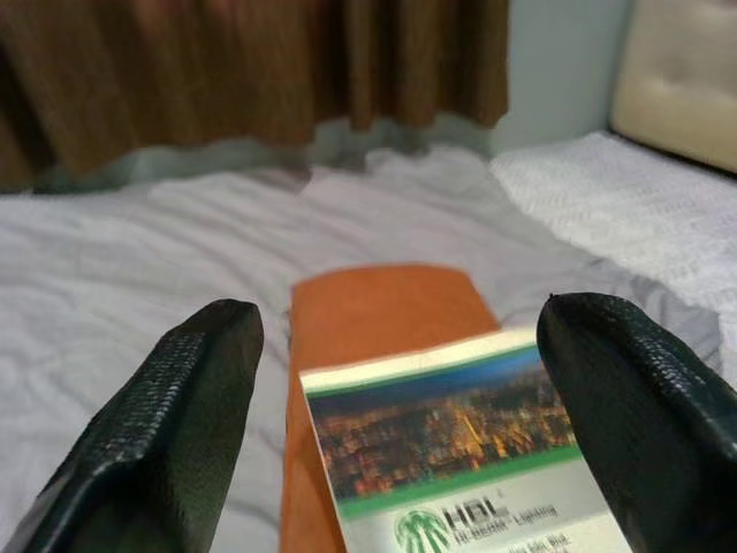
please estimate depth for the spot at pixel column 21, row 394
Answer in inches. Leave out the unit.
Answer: 19.2
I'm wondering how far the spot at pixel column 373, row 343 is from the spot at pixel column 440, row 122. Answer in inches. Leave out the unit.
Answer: 30.8
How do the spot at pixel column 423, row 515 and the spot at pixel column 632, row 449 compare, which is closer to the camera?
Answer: spot at pixel column 632, row 449
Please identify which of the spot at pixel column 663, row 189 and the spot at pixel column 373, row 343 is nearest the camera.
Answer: spot at pixel column 373, row 343
